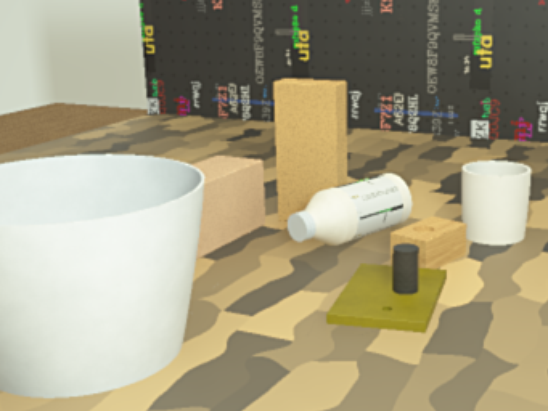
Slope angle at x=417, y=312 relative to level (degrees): 0
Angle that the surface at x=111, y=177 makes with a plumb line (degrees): 8
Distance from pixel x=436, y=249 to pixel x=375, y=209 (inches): 4.2
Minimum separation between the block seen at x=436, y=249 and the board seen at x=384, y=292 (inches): 0.3
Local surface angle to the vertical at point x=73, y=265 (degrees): 9
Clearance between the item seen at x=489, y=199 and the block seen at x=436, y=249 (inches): 1.6
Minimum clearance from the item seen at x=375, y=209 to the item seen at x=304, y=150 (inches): 0.3
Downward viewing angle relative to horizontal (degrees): 16
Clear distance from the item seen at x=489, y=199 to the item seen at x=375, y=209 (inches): 2.2
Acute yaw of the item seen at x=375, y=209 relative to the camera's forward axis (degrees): 50
